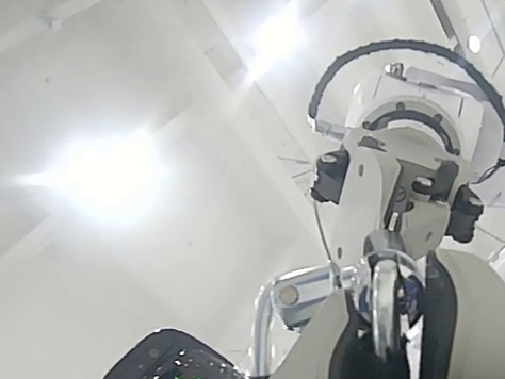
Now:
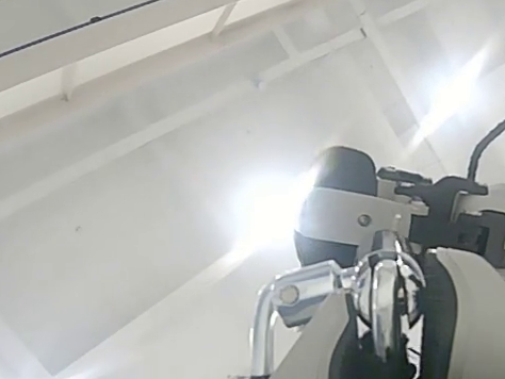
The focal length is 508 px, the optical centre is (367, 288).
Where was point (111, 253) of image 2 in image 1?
out of view
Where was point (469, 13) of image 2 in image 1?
out of view
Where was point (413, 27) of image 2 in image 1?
out of view
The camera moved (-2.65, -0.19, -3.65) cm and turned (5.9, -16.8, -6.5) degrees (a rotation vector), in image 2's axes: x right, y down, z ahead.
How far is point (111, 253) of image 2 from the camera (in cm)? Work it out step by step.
Same point in image 1: out of view, so can't triangulate
Depth by eye ≈ 316.3 cm
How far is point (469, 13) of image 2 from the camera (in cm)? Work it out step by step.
Same point in image 1: out of view, so can't triangulate
Depth by eye ≈ 473.4 cm
